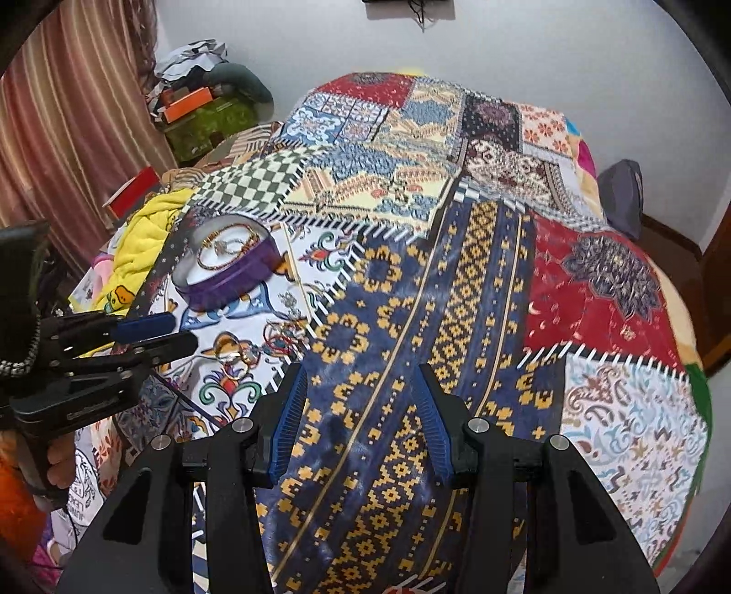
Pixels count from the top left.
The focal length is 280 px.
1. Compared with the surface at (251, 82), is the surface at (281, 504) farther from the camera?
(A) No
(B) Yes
A
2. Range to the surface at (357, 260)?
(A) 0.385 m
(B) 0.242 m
B
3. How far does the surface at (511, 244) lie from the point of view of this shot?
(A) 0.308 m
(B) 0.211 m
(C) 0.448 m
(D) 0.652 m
B
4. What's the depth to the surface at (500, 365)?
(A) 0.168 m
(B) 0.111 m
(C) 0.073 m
A
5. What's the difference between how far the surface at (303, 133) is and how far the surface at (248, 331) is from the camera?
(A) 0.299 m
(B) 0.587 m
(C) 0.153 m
A
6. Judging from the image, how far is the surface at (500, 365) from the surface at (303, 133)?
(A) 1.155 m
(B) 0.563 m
B
